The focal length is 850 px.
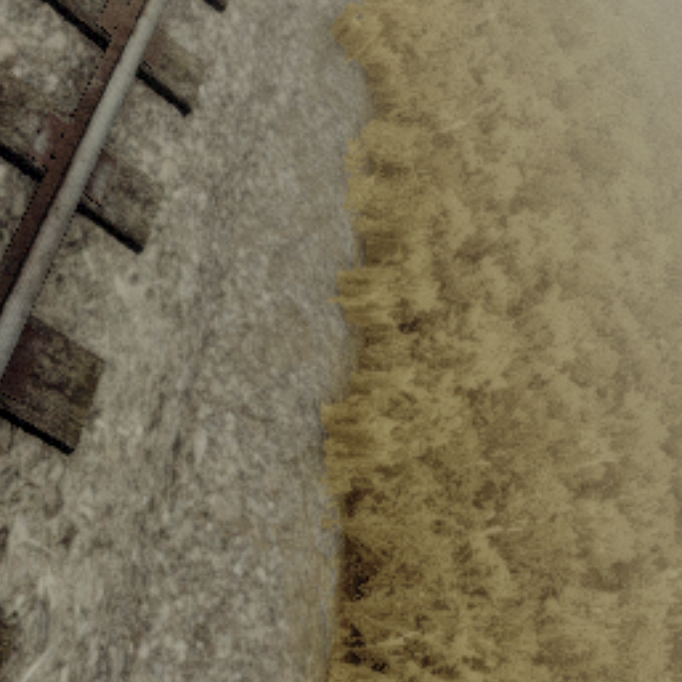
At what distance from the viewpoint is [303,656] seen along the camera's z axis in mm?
4146

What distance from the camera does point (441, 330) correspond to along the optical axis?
19.5ft

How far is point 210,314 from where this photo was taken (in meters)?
4.23

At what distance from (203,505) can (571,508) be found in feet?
11.1

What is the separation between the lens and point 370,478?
16.2 ft

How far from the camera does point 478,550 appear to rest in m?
5.87

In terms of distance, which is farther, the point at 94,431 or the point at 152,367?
the point at 152,367

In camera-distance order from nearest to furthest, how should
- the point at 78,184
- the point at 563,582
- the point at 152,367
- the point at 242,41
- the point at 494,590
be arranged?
the point at 78,184
the point at 152,367
the point at 242,41
the point at 494,590
the point at 563,582

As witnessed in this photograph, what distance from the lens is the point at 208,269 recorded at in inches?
167

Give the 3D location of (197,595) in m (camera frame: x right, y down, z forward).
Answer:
(-0.60, 0.99, 3.68)

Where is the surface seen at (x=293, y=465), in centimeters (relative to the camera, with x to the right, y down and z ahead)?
(-25, 56, 436)

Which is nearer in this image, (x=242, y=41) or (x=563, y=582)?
(x=242, y=41)

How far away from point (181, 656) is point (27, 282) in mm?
1568

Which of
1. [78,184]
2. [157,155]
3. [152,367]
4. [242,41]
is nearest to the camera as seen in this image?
[78,184]

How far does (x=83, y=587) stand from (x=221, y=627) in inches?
29.9

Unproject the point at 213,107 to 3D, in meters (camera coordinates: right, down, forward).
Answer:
(-0.72, -1.32, 4.58)

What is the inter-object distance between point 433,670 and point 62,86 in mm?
3643

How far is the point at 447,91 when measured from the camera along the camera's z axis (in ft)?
27.1

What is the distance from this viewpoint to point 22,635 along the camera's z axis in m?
2.92

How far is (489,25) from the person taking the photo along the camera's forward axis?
968cm

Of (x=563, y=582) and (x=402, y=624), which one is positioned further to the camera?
(x=563, y=582)

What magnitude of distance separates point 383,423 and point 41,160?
7.73 ft

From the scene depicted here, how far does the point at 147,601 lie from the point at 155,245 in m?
1.48
